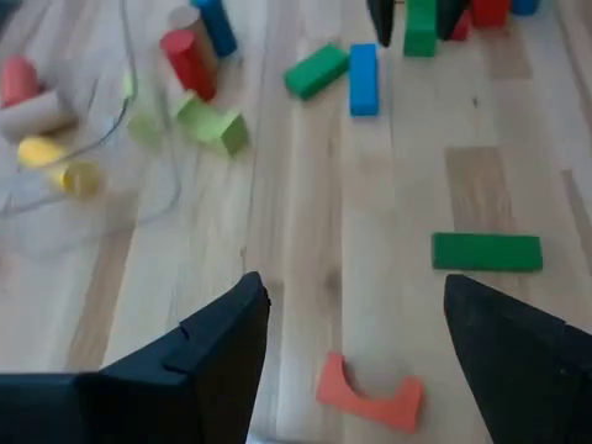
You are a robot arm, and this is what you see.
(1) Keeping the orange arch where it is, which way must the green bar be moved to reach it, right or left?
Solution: Left.
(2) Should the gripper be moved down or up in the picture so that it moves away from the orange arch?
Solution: Up.
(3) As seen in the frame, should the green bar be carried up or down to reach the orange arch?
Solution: Down.
